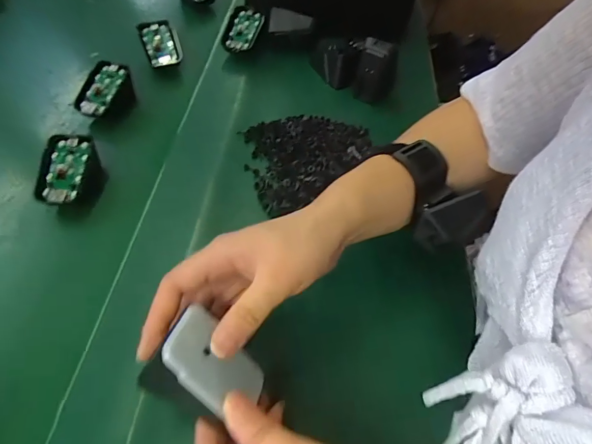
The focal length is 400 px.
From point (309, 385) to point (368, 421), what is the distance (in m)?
0.05

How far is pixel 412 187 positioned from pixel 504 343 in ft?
0.42

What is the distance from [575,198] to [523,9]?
2.995 feet

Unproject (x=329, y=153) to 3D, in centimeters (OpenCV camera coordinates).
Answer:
(3.4, -7.1, 41.4)

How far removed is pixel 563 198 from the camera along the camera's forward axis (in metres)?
0.18

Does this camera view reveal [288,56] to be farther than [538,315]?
Yes

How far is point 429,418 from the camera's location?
0.949 feet

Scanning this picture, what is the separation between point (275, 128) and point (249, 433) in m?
0.31

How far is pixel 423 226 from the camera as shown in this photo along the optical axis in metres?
0.30

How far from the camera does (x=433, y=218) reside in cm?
29.4

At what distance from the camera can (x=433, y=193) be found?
12.48 inches

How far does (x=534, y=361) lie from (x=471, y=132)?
9.06 inches

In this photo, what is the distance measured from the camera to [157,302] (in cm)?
23.3

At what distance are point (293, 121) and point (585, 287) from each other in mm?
325

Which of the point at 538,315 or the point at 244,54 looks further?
the point at 244,54

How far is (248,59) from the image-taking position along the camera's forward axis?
20.06 inches

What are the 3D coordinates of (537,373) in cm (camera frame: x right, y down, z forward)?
(9.8, 6.1, 16.2)

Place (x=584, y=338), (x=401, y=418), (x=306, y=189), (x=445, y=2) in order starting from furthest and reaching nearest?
(x=445, y=2) > (x=306, y=189) > (x=401, y=418) > (x=584, y=338)

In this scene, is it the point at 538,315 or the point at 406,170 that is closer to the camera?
the point at 538,315

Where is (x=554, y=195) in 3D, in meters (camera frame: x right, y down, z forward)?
(0.123, -0.012, 0.190)

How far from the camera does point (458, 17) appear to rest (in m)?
0.85

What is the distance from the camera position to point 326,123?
443mm

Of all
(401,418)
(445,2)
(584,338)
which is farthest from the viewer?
(445,2)
